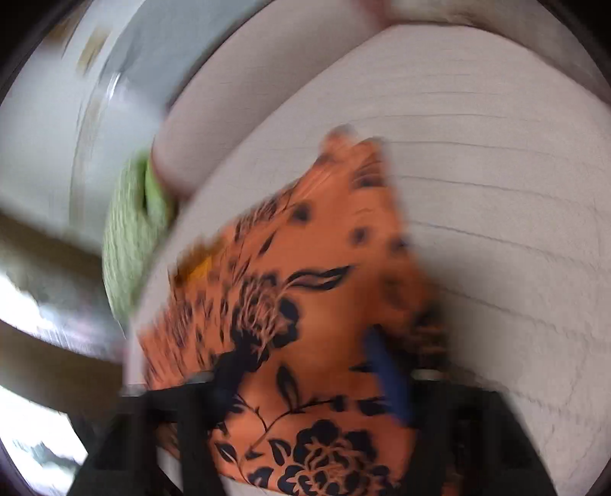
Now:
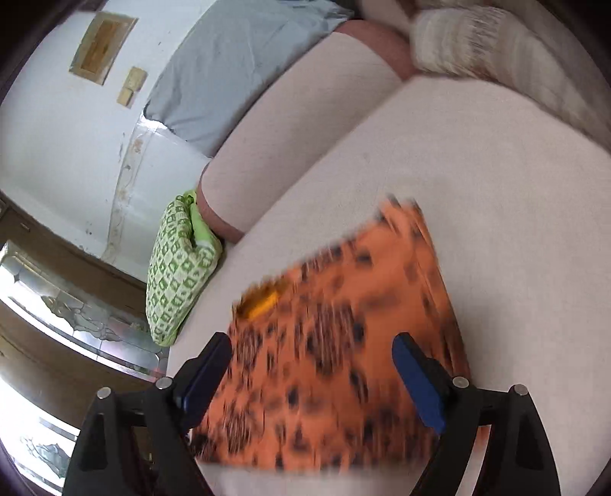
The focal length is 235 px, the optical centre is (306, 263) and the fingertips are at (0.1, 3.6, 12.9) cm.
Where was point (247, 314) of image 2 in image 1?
[186, 281]
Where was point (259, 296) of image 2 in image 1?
[192, 261]
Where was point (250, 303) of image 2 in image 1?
[185, 268]
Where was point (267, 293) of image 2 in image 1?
[201, 258]
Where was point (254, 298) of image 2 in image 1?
[189, 264]
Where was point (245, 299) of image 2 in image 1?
[179, 265]
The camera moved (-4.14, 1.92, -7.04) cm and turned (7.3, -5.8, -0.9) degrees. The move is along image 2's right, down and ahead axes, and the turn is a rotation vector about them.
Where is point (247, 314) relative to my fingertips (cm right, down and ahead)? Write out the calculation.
Same point in image 1: (186, 281)
Lens distortion: too large to triangulate
Estimated depth ≈ 35.7 cm
Right of the camera ≈ -9.3 cm
Down from the camera ≈ 8.0 cm
From the fingertips = (right, down, depth) - fingertips = (-9.3, 8.0, 35.7) - (0.1, 3.6, 12.9) = (-9.4, 4.4, 22.8) cm
Between the fingers? no
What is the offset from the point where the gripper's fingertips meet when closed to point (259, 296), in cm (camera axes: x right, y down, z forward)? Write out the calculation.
Same point in image 1: (192, 261)
Lens distortion: too large to triangulate
Estimated depth ≈ 35.2 cm
Right of the camera ≈ -7.2 cm
Down from the camera ≈ 5.0 cm
From the fingertips = (right, down, depth) - fingertips = (-7.2, 5.0, 35.2) - (0.1, 3.6, 12.9) = (-7.3, 1.4, 22.3) cm
Between the fingers? no
